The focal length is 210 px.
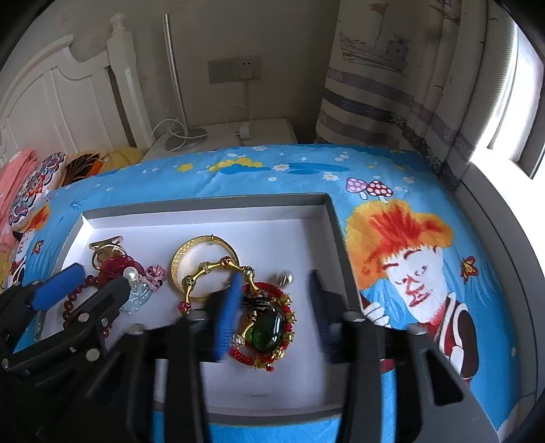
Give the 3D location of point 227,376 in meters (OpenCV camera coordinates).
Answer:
(-0.032, 0.103, 0.114)

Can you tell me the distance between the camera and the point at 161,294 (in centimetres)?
15.3

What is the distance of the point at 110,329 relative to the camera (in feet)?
0.413

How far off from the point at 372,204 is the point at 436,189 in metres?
0.136

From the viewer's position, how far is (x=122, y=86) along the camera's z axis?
45.8 centimetres

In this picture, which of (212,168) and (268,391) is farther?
(212,168)

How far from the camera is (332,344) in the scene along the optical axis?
0.234 feet

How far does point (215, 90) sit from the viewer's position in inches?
23.79

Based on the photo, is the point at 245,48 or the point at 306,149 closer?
the point at 306,149

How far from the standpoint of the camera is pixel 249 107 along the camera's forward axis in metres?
0.667

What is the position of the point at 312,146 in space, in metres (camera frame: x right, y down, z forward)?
(0.057, -0.117, 0.294)

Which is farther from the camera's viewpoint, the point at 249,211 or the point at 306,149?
the point at 306,149

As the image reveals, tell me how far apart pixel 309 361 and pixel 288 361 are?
0.047ft

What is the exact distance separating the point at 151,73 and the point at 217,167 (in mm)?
641

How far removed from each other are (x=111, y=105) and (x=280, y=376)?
0.933 m

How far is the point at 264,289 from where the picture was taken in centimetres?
15.2

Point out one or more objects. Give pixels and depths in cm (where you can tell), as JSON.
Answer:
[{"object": "green stone", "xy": [267, 329], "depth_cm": 12.8}, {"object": "silver bead", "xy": [284, 278], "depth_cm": 16.3}, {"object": "gold bangle", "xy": [201, 252]}, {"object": "blue cartoon-print bedsheet", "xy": [408, 238], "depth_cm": 18.8}]

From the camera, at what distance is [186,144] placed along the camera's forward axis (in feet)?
1.925
